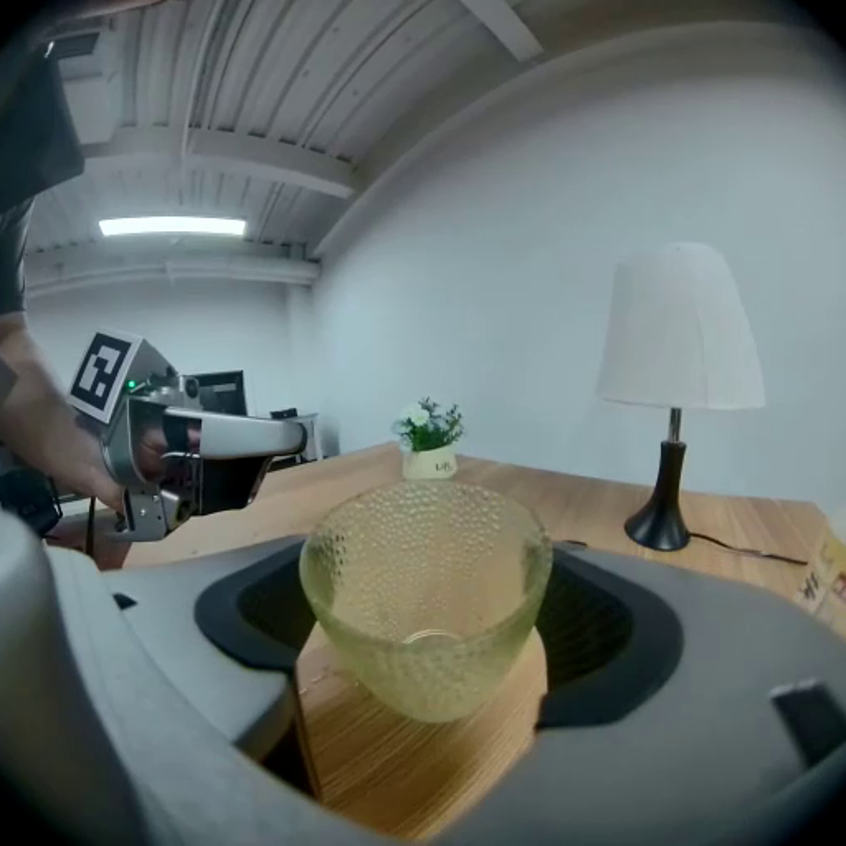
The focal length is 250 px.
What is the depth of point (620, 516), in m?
0.322
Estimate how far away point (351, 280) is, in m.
1.965
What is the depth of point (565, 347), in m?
0.916
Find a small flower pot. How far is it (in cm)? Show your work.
Pixel: (435, 463)
Edge pixels: (403, 461), (455, 461)
Apparent size = 455 - 403 = 52 px
Physical size ≈ 11.2 cm
Depth = focal length × physical size / apparent size = 250 × 11.2 / 52 = 53.8 cm
